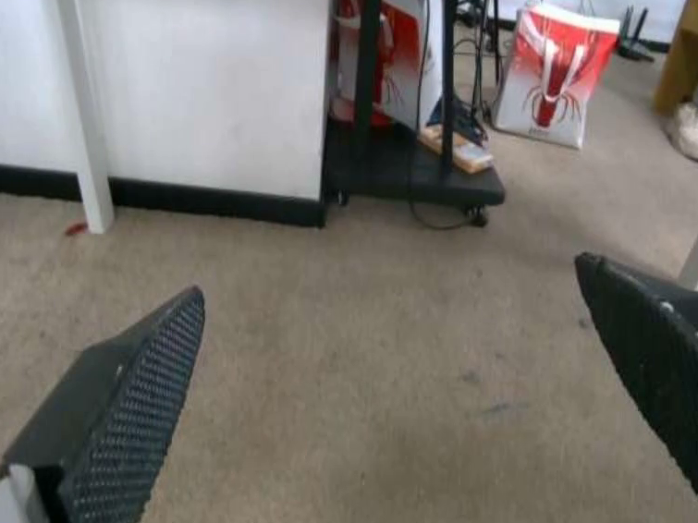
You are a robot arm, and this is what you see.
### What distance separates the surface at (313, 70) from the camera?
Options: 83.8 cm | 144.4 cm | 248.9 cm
83.8 cm

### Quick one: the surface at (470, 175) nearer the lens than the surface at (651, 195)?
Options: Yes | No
Yes

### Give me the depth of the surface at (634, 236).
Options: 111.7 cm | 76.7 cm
111.7 cm

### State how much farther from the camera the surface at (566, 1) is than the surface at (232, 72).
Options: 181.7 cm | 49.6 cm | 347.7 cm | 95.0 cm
181.7 cm

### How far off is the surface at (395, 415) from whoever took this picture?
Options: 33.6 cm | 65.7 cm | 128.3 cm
65.7 cm

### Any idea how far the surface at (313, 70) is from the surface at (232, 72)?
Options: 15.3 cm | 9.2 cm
15.3 cm

